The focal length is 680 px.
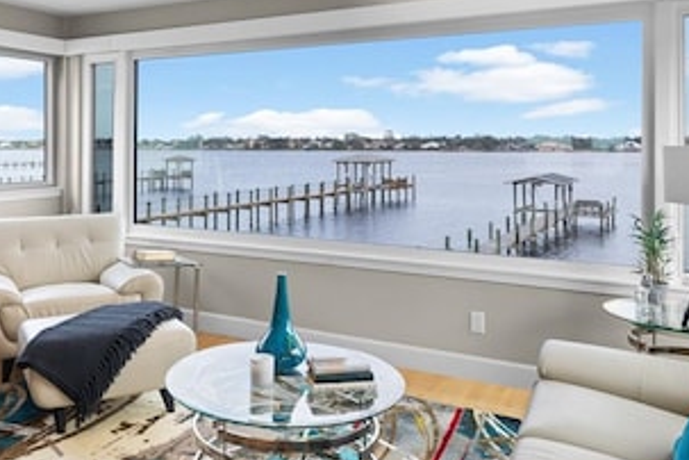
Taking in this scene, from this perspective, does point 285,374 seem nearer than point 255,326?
Yes

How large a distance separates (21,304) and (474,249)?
267cm

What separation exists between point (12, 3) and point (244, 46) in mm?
1825

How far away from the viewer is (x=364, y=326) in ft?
15.0

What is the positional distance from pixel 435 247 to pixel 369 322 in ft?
2.09

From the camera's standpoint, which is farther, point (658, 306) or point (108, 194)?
point (108, 194)

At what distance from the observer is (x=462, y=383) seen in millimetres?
4225

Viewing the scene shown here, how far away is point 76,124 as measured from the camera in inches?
211

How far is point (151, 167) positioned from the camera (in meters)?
5.33

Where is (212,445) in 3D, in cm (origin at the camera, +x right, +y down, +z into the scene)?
(-57, 88, 294)

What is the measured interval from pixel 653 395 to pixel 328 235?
7.93ft

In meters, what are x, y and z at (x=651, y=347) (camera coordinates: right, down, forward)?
(1.41, 0.52, 3.56)

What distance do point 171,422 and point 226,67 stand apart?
265 cm

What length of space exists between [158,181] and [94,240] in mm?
882

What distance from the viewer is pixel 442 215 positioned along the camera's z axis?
4.48 metres

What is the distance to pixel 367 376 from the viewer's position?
291cm

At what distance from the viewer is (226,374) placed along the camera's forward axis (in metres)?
2.93

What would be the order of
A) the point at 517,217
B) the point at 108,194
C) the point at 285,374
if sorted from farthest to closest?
the point at 108,194 → the point at 517,217 → the point at 285,374

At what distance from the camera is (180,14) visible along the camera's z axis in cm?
485

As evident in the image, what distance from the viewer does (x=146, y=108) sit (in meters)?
5.27

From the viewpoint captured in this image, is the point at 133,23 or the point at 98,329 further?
the point at 133,23

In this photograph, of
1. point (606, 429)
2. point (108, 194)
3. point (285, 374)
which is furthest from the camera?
point (108, 194)

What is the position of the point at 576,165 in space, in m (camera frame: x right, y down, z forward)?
(1.30, -0.39, 4.16)
